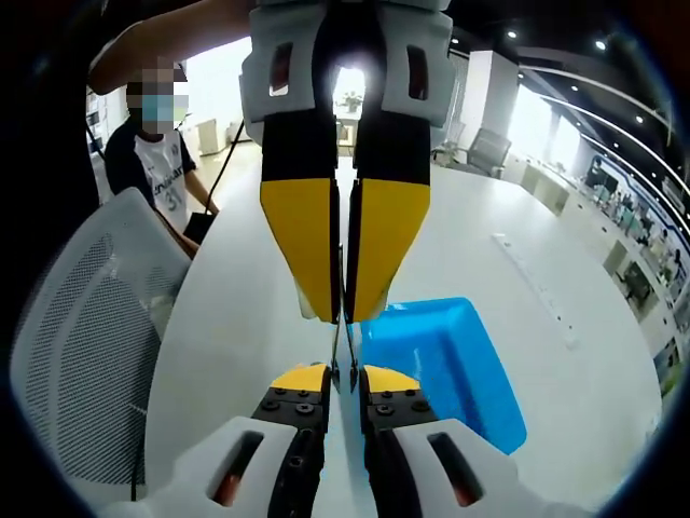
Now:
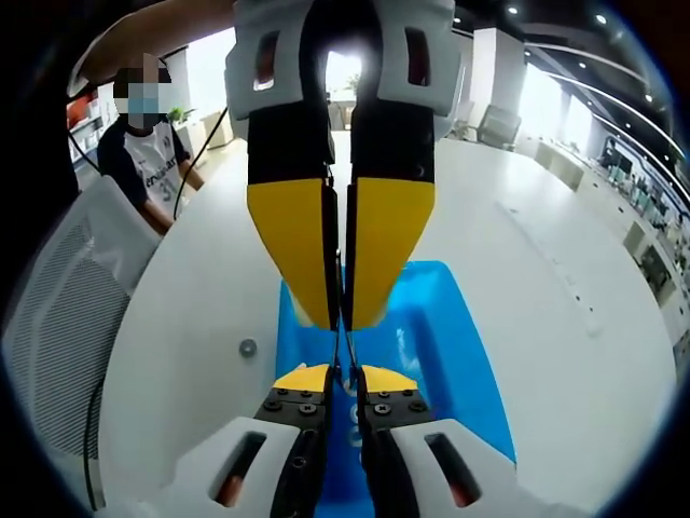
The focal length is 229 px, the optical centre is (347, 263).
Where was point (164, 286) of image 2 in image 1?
[208, 311]
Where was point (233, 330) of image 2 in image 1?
[299, 355]
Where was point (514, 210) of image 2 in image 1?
[508, 245]
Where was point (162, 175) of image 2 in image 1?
[168, 184]
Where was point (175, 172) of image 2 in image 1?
[181, 181]
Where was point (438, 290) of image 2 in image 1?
[462, 319]
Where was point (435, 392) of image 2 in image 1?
[461, 391]
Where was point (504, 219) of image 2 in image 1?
[500, 254]
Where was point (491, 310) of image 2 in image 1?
[493, 331]
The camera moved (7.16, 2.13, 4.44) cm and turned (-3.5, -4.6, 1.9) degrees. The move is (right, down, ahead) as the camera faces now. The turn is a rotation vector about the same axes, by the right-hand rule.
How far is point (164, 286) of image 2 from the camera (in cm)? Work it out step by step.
Match in image 1: (208, 311)
Lens distortion: too large to triangulate
Estimated depth ~ 20.8 cm
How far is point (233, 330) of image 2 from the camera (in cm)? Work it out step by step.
Match in image 1: (299, 355)
Lens distortion: too large to triangulate
Estimated depth ~ 17.7 cm
